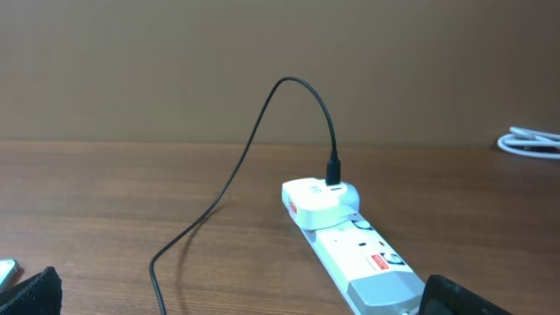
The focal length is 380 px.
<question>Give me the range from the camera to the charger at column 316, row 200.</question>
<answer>37.7 cm</answer>
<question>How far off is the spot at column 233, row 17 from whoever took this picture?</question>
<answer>55.5 cm</answer>
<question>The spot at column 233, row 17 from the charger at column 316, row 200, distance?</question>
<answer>32.5 cm</answer>
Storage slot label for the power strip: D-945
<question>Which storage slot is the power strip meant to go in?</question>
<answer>D-945</answer>
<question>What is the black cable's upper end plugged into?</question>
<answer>The white charger</answer>
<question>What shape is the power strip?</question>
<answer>Long and rectangular</answer>
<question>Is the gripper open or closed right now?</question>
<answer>Open</answer>
